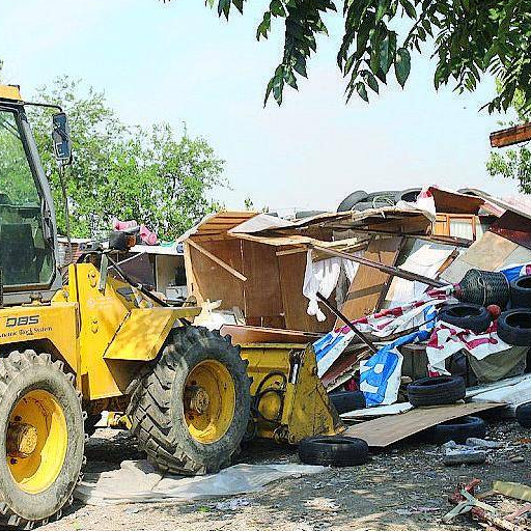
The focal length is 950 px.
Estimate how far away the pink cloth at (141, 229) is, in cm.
815.6
